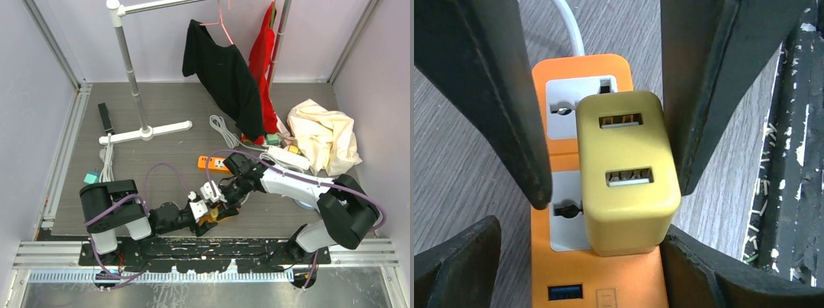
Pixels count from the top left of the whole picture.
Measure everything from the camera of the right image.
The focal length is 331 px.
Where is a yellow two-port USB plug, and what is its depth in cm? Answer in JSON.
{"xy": [625, 172], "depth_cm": 8.8}
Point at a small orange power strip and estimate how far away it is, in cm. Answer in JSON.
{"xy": [597, 306], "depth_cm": 11.2}
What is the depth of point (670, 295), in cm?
11.6
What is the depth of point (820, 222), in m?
0.156
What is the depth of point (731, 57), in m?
0.064
